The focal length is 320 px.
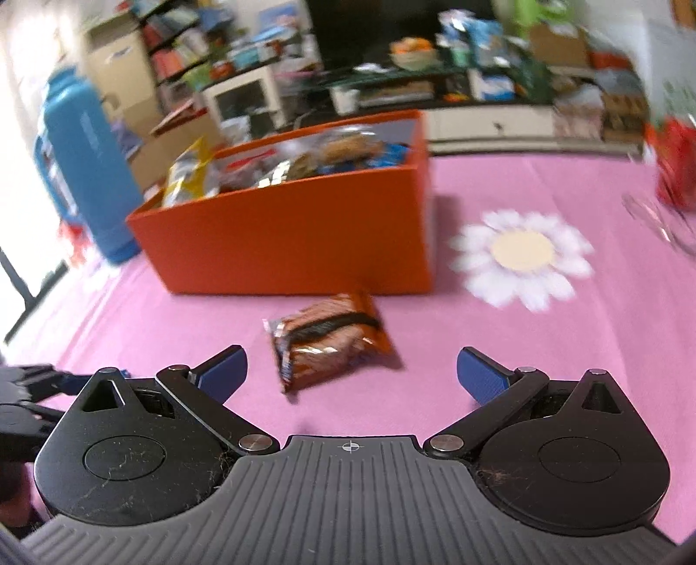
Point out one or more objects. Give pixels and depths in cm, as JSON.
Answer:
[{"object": "orange box", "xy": [305, 239], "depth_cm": 22.9}]

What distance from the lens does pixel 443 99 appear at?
1.343 m

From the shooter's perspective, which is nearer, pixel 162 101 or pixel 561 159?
pixel 561 159

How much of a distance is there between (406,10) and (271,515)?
1864mm

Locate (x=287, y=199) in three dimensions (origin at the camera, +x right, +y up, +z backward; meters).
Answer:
(-0.045, 0.048, -0.209)

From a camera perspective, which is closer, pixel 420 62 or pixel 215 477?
pixel 215 477

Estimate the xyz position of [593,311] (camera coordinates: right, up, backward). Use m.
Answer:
(0.171, -0.029, -0.186)

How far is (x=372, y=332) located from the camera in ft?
0.650

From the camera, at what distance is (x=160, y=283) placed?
1.170ft

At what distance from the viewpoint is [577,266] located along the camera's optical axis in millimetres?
224

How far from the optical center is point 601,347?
6.41 inches

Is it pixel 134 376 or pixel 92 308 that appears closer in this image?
pixel 134 376

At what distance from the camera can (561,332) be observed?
0.599 feet

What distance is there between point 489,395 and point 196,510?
0.318 feet

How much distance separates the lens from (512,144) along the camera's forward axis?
130.3 cm

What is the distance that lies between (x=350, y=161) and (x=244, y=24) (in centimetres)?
232.3

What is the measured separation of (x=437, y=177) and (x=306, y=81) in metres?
1.478

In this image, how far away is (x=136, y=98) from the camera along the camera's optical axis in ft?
5.719
